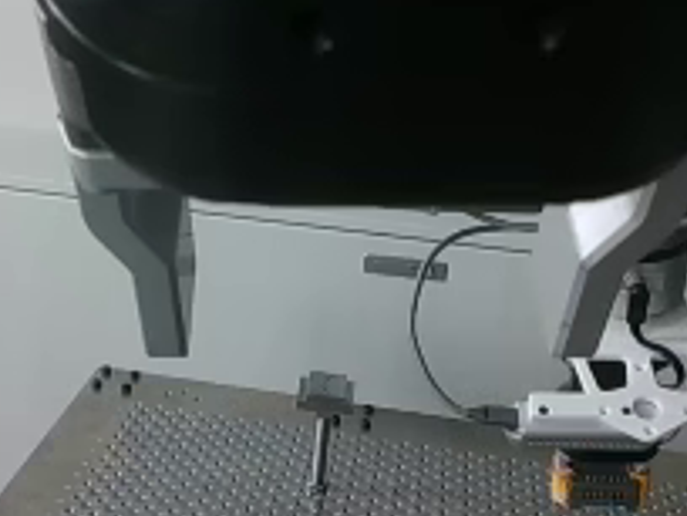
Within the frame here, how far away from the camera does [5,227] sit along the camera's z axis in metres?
1.50

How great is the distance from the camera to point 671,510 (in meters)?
0.91

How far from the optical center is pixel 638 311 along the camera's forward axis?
0.60 metres

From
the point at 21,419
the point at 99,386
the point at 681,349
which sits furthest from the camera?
the point at 21,419

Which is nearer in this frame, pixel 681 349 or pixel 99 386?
pixel 681 349

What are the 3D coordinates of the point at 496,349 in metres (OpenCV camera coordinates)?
(0.218, 0.130, 1.469)

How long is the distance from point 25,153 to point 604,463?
1140 millimetres

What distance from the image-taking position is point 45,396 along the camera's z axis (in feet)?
5.26

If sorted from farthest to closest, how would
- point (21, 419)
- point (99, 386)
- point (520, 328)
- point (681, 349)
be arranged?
point (21, 419)
point (520, 328)
point (99, 386)
point (681, 349)

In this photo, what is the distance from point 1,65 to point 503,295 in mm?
873

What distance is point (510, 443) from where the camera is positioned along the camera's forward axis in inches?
38.91

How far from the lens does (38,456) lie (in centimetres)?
88.2

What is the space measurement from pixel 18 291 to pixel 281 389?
0.43 metres

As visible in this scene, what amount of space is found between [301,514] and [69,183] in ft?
2.59

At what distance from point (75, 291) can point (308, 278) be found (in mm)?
357

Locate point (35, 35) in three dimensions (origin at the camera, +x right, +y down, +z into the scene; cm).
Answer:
(-48.6, -35.1, 160.5)

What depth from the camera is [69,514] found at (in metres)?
0.81

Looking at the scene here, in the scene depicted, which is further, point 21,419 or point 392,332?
point 21,419

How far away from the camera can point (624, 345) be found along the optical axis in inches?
23.49

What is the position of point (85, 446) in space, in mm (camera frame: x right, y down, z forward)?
(-231, 169, 906)

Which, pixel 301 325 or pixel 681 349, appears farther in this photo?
pixel 301 325

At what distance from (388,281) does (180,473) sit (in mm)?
629

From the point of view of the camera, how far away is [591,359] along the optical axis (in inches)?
23.41
